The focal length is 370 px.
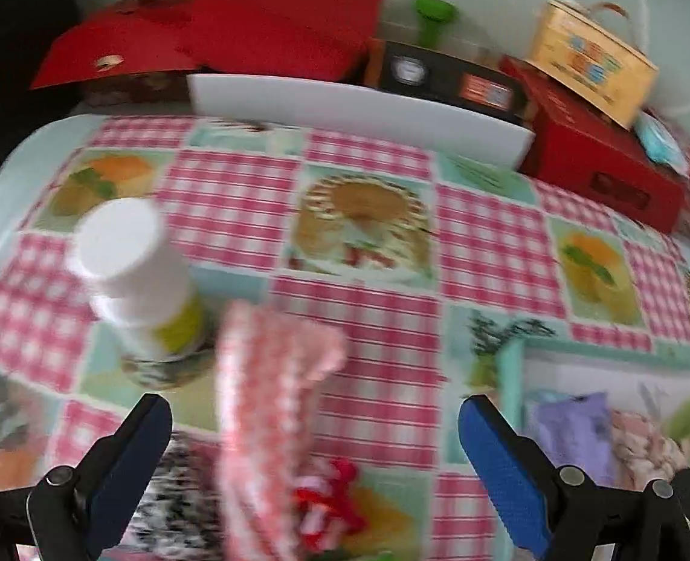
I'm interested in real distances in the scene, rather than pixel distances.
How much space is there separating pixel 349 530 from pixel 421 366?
0.111 metres

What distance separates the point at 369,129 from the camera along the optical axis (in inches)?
15.19

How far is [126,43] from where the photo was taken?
1.191ft

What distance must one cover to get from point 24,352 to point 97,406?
0.260 ft

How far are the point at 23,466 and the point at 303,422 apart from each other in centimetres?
19.2

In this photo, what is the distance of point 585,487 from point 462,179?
0.312m

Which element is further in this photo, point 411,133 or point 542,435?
point 411,133

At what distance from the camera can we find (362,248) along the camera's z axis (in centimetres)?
27.7

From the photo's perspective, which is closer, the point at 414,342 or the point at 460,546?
the point at 460,546

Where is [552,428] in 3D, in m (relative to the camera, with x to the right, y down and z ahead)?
(0.124, 0.084, 0.181)

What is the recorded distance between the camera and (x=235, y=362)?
0.591 feet

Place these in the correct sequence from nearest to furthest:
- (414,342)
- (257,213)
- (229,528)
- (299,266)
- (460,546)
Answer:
(229,528) < (460,546) < (414,342) < (299,266) < (257,213)

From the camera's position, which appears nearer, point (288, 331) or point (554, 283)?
point (288, 331)

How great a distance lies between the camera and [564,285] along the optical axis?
0.938 feet

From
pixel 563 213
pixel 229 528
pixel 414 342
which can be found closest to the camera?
pixel 229 528

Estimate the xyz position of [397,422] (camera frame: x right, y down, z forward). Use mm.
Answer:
(33, 84, 209)

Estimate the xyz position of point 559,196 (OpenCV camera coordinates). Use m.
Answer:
(0.237, -0.093, 0.353)

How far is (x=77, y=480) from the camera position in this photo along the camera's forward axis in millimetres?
58

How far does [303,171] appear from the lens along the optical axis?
1.021 feet

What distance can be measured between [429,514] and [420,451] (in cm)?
3.9

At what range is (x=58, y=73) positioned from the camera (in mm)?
352

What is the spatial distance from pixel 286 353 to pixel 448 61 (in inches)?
13.17

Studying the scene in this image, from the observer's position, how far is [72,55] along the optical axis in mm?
357
